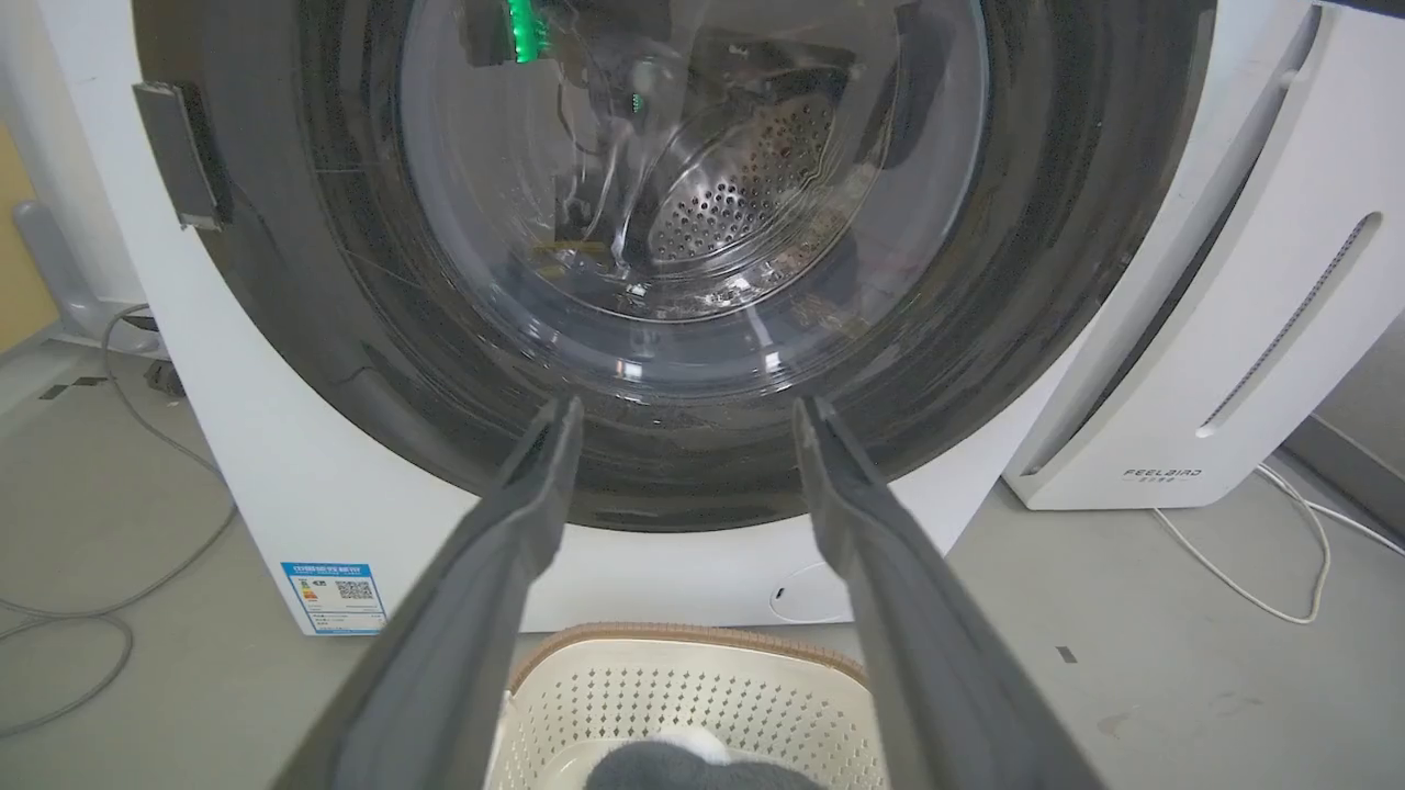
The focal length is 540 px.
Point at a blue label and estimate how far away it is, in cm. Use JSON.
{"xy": [333, 599], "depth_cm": 45.6}
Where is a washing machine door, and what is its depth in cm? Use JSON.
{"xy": [329, 308], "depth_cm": 27.9}
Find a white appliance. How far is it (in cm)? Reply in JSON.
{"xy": [1261, 330], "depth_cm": 60.4}
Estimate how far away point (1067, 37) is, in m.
0.245
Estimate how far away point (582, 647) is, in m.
0.404
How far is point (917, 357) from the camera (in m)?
0.342
